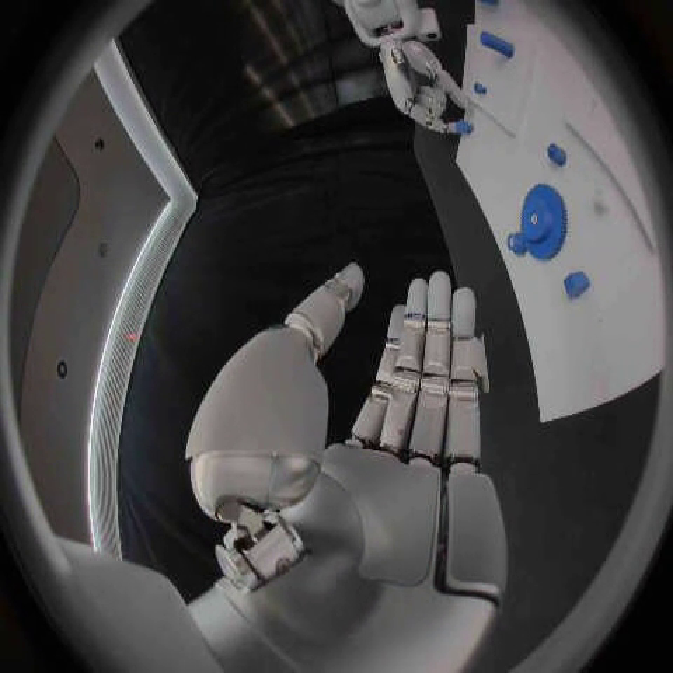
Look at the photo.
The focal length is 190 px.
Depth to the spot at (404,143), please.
Around 0.94 meters
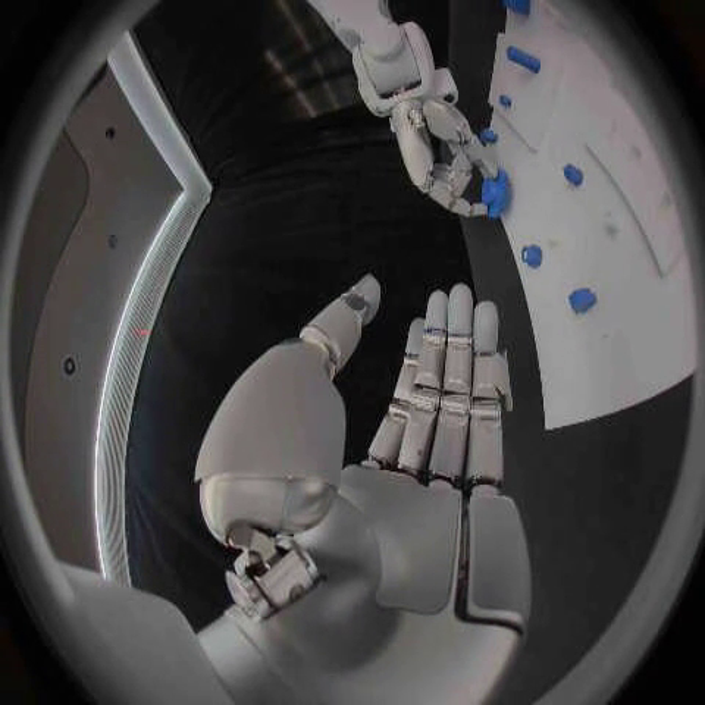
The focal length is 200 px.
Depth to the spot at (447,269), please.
Around 0.71 meters
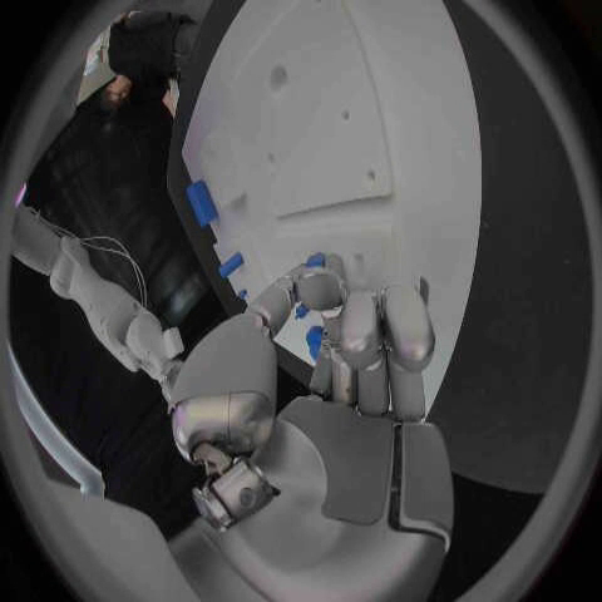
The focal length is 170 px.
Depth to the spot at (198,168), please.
Around 0.22 meters
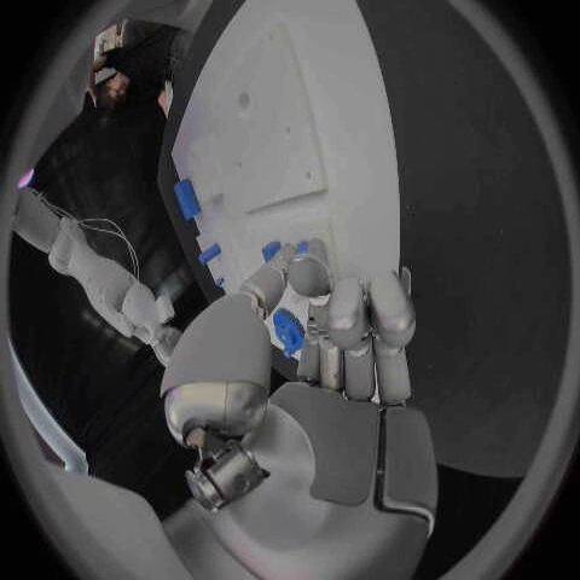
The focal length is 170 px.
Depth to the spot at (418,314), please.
Around 0.12 meters
